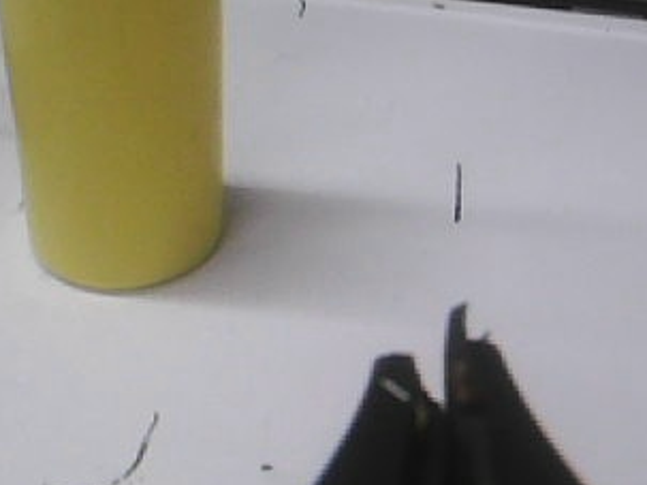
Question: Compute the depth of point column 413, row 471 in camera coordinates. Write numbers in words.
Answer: three inches

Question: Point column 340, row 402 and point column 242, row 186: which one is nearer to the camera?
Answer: point column 340, row 402

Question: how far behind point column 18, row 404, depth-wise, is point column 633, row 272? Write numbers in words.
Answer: two inches

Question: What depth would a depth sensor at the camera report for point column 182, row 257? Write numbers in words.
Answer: fourteen inches

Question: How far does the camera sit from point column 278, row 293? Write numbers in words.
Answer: fourteen inches

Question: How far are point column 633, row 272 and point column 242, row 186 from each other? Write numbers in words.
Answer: six inches

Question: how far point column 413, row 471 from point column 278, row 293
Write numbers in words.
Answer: eleven inches

